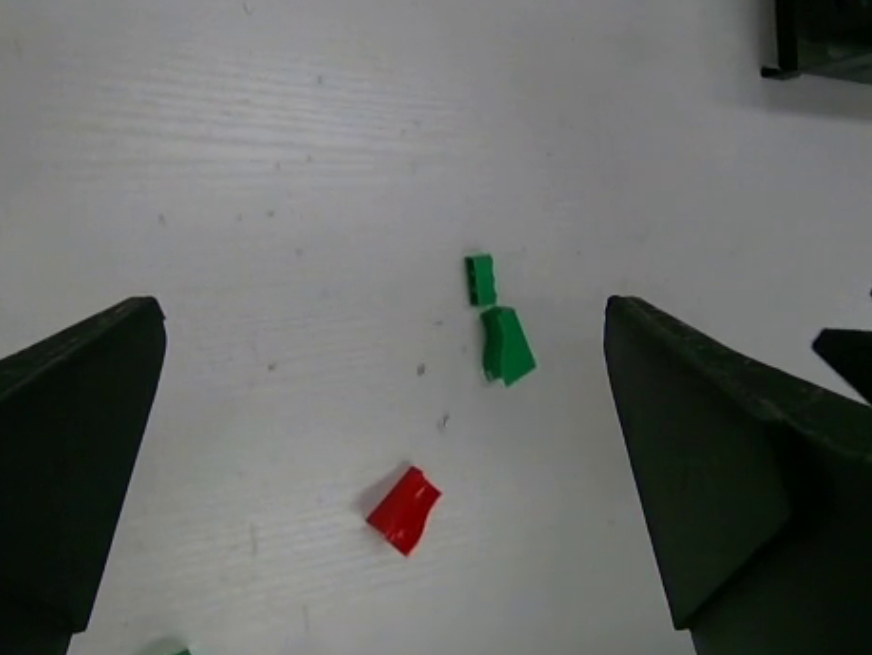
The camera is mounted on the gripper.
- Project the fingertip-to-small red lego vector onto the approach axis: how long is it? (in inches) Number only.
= 1.1
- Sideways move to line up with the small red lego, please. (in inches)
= right: 0.2
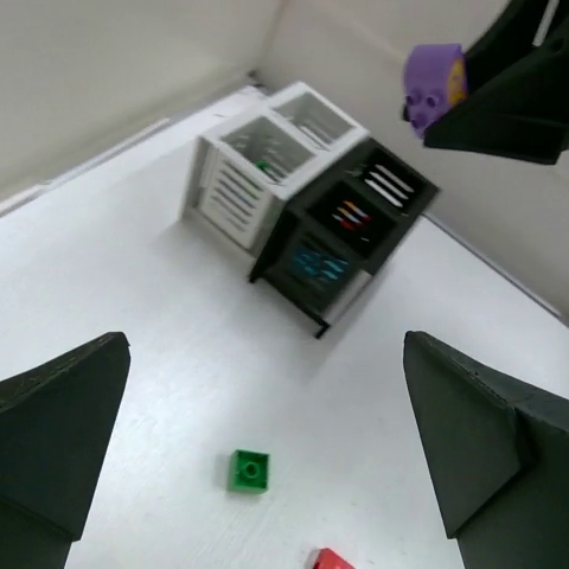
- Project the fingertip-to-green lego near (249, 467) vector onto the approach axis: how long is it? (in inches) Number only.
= 2.2
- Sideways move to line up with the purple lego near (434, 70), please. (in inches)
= right: 3.7
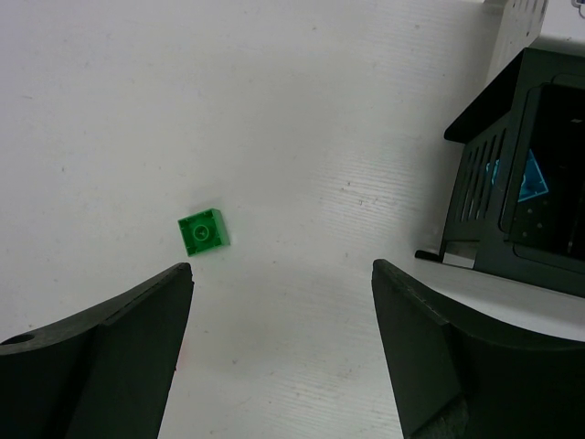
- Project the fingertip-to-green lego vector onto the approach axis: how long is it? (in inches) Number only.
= 4.1
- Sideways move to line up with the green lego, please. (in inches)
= left: 2.7
